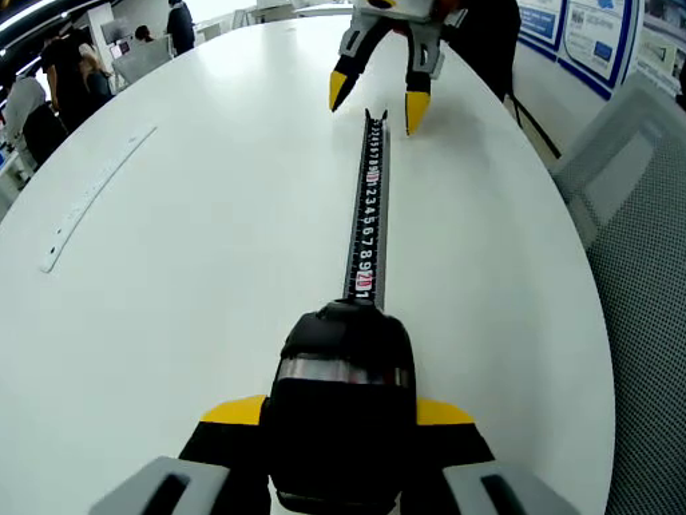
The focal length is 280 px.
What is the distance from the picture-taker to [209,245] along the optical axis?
20.2 centimetres

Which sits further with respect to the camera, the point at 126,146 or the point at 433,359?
the point at 126,146

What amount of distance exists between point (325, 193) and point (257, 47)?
809mm

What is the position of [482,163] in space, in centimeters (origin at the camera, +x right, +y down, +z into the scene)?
(14.2, -9.8, 25.4)

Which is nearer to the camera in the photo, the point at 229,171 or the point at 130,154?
the point at 229,171

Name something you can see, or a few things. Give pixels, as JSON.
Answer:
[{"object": "grey mesh chair", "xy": [683, 292]}]

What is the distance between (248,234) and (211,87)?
44.9cm

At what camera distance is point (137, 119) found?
42.1 cm

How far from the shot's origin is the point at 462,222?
20.6cm

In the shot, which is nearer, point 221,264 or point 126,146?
point 221,264

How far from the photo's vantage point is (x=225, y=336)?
0.159 metres

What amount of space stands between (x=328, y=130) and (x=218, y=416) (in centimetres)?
29.2

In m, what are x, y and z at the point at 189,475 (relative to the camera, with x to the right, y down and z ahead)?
(-0.039, 0.053, 0.046)

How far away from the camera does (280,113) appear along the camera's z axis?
33.0 cm

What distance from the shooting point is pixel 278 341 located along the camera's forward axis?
157mm

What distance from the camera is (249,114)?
337 mm

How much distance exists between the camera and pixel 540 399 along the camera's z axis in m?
0.124

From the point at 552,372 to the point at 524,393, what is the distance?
0.092 ft
